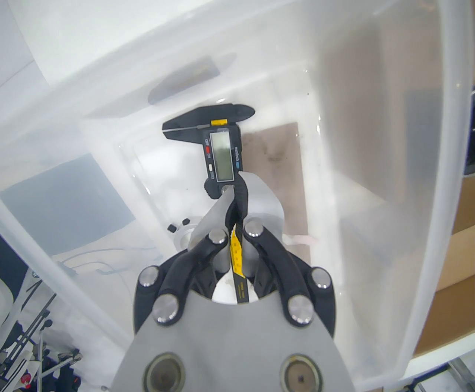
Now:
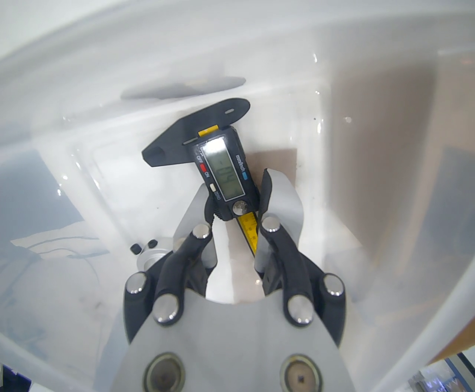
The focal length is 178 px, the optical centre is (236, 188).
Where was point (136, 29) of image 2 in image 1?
[161, 46]
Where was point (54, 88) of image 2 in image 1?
[102, 99]
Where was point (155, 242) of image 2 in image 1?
[188, 220]
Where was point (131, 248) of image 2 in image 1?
[168, 228]
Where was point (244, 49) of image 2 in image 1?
[243, 48]
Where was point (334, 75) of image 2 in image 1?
[317, 55]
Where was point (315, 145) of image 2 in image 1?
[312, 116]
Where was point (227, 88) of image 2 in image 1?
[233, 79]
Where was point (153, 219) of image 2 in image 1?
[184, 200]
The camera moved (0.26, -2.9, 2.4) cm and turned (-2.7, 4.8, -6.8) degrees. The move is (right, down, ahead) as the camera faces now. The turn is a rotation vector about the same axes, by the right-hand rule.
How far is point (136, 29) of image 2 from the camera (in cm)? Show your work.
Match in image 1: (161, 46)
Lens distortion: too large to triangulate
Depth by eye: about 8.8 cm
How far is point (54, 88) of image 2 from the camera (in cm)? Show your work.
Match in image 1: (102, 99)
Lens distortion: too large to triangulate
Depth by eye: about 9.7 cm
